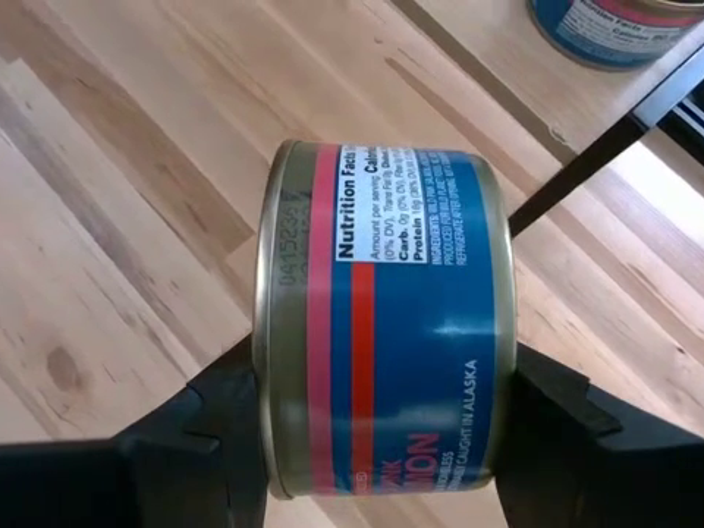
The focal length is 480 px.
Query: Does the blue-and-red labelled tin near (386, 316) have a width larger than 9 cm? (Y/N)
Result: N
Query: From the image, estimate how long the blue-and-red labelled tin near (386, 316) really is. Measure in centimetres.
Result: around 6.9 cm
